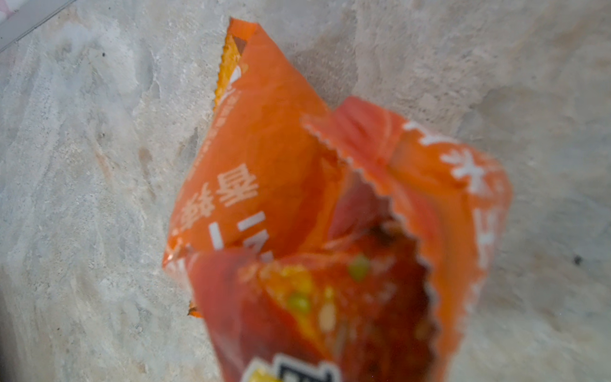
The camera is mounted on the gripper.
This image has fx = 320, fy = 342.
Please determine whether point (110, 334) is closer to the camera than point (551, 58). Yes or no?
no
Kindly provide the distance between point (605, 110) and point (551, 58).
about 2 centimeters
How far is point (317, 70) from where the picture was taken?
about 13 centimeters
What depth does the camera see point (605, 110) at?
about 9 centimeters
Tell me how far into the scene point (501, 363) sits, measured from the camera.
about 11 centimeters
